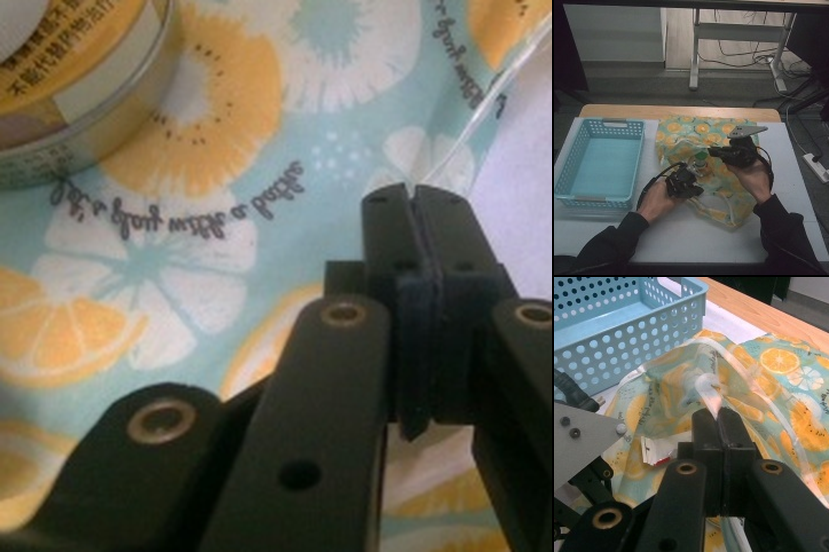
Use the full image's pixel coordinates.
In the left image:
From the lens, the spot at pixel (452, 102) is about 4.6 in away.
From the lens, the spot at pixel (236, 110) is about 4.7 in away.
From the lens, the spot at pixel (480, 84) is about 4.6 in away.
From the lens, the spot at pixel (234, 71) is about 4.8 in away.
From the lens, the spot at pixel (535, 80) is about 4.6 in away.
